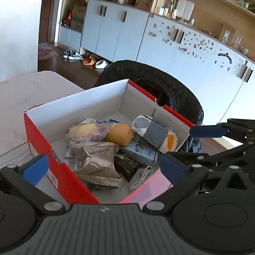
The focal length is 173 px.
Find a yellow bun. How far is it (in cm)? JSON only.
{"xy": [120, 136], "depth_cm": 34.8}
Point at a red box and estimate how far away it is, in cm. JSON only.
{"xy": [41, 138], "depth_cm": 24.1}
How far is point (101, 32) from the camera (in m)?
2.210
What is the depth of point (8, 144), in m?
0.333
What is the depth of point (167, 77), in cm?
69.2
